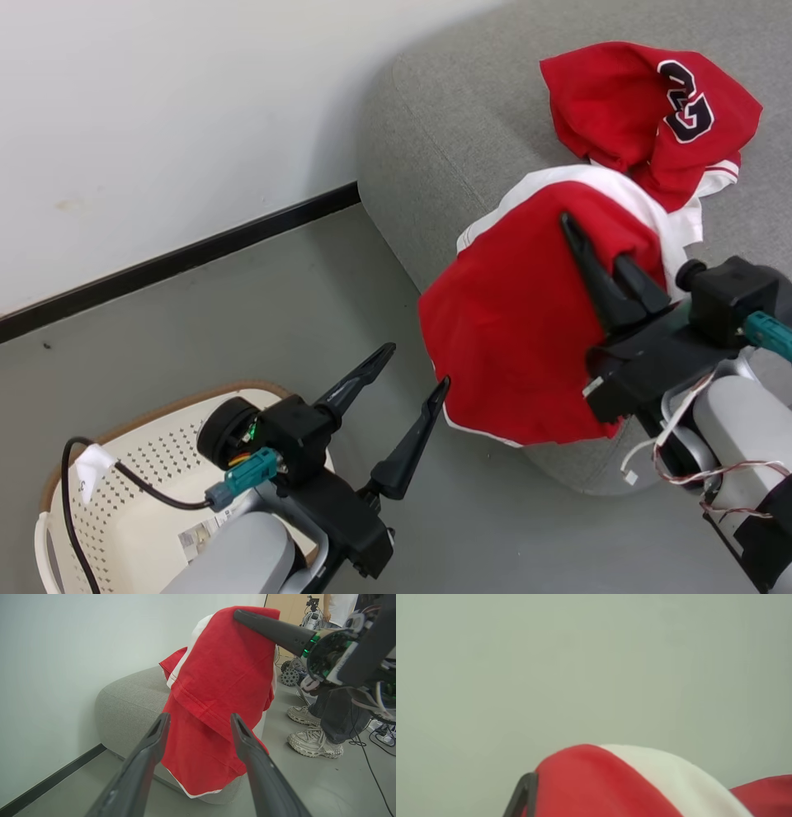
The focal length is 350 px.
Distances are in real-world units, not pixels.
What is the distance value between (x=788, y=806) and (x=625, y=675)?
1.130ft

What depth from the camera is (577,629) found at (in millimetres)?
561

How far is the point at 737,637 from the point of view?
0.57 m

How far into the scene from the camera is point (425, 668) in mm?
566

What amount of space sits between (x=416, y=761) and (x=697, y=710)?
509 mm

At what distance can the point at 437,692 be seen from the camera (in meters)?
0.58

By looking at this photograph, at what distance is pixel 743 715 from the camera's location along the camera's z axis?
60.6cm

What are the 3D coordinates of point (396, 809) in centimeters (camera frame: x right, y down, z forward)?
(-39.2, 20.1, 62.1)

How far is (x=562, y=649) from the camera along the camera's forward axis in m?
0.57

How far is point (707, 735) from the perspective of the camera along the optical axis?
615 millimetres

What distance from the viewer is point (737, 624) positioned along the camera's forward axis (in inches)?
22.47

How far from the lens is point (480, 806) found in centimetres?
63.1

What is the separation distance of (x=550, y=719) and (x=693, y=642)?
0.26m

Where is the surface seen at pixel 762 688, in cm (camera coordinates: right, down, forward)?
(26.8, -2.5, 59.6)

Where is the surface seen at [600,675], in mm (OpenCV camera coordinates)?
(8, -47, 582)

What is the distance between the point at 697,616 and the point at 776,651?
13.9 centimetres

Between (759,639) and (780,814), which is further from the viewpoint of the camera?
(759,639)

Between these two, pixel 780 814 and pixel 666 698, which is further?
pixel 666 698

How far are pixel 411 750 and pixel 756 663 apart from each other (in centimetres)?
60.2

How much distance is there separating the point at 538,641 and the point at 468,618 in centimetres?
11.3
